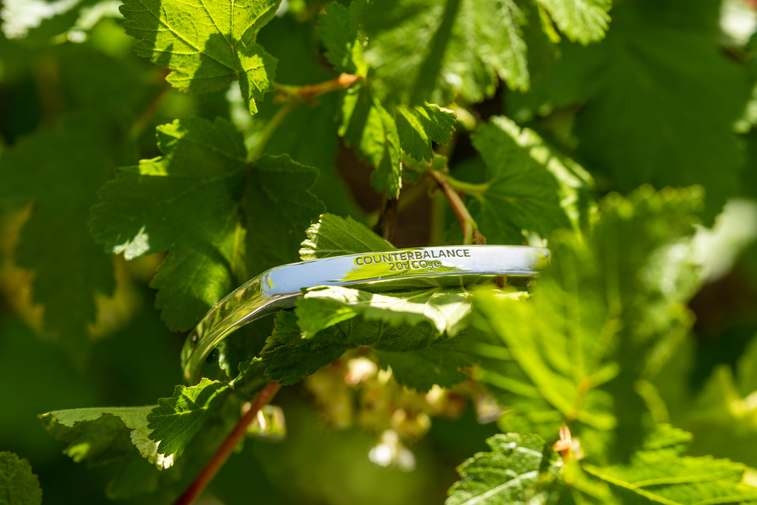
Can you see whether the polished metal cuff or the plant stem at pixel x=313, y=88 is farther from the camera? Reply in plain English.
It's the plant stem.
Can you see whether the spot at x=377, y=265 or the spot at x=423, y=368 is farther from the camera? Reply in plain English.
It's the spot at x=423, y=368.
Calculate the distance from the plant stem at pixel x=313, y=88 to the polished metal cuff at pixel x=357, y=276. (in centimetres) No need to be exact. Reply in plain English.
approx 6 cm
